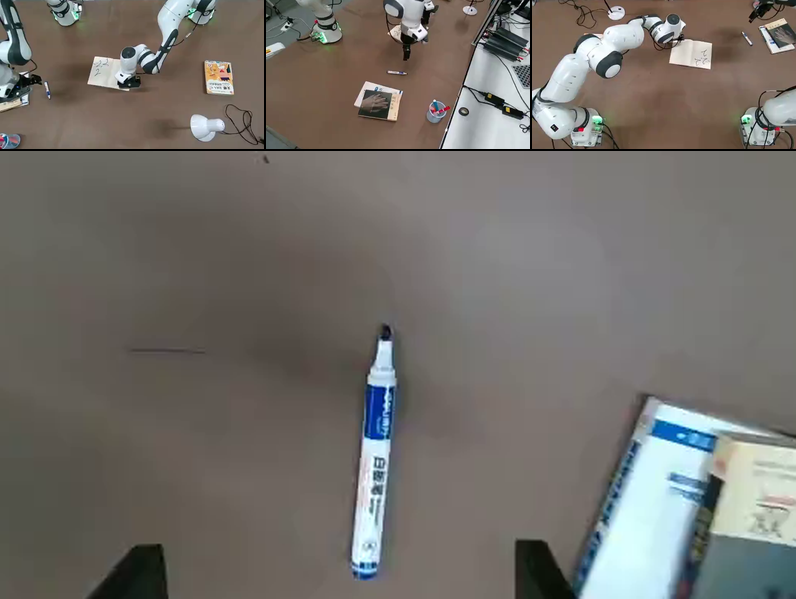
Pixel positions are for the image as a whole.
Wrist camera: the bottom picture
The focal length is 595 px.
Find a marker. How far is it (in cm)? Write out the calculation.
Pixel: (376, 458)
Endpoints: (364, 579), (386, 324)
Size in the image = √((386 − 364)² + (579 − 324)²) = 256 px
Physical size ≈ 13.9 cm
Distance = focal length × physical size / size in the image = 595 × 13.9 / 256 = 32.3 cm
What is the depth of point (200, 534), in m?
0.330
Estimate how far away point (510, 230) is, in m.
0.299
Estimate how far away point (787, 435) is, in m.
0.311
